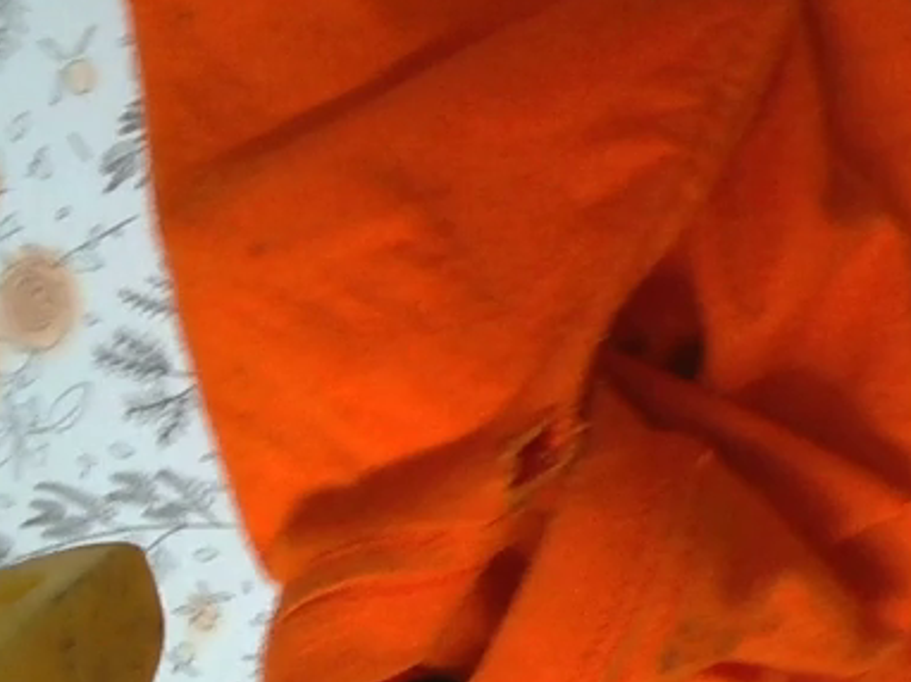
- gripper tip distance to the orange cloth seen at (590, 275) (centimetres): 7
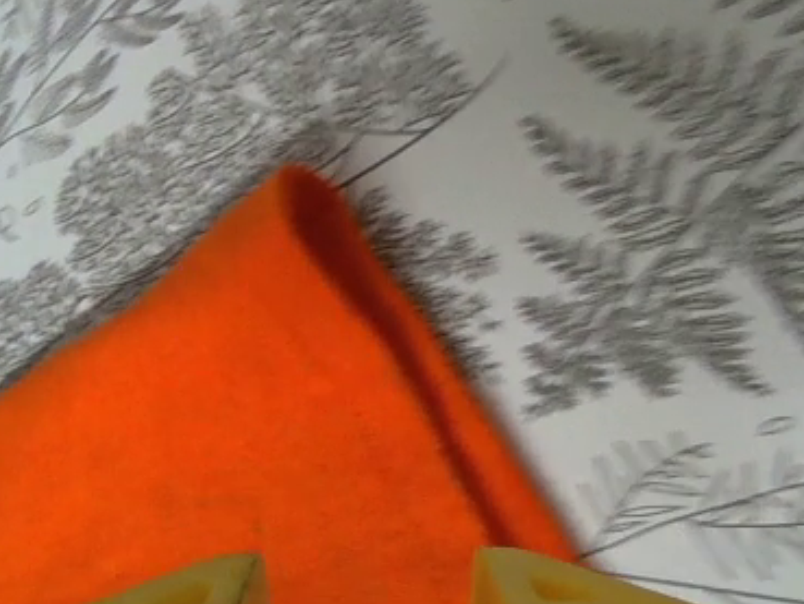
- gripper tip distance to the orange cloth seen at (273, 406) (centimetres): 8
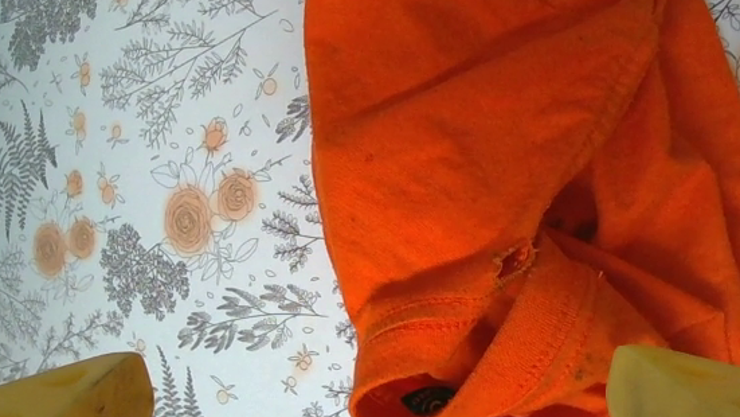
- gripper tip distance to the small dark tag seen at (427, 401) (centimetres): 10
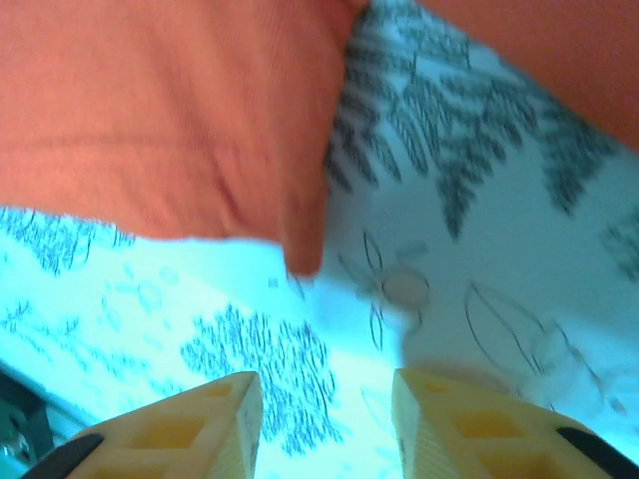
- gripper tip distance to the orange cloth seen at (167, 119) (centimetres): 7
